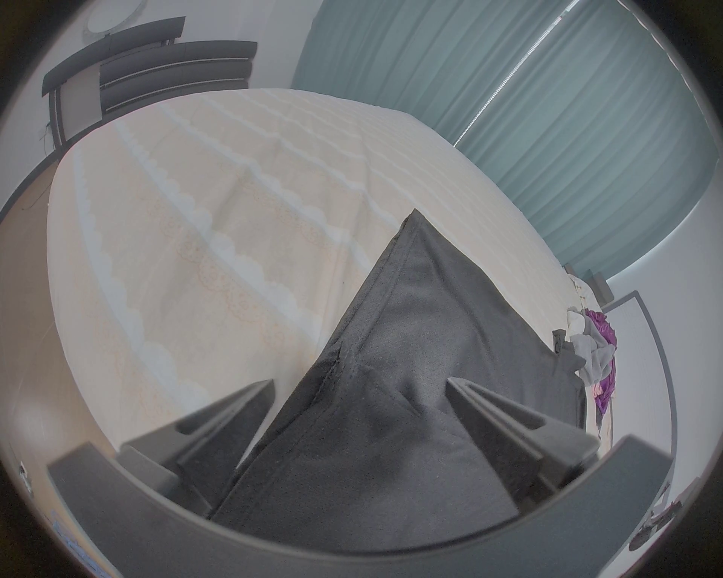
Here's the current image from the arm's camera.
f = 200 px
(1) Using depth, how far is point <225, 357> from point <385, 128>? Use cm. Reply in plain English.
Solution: roughly 59.7 cm
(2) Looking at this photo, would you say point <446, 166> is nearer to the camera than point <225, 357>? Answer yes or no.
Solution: no
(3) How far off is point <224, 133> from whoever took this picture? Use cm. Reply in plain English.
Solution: The camera is 17.3 cm from point <224, 133>.
